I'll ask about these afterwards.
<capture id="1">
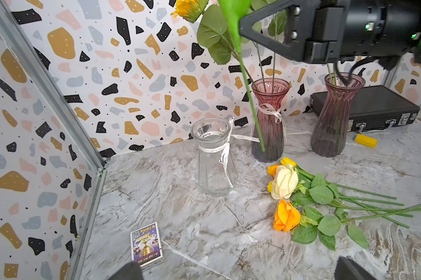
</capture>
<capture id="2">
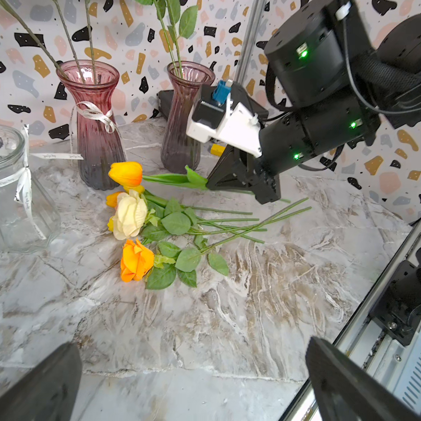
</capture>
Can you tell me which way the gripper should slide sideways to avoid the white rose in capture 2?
Right.
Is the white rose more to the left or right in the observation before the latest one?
Right.
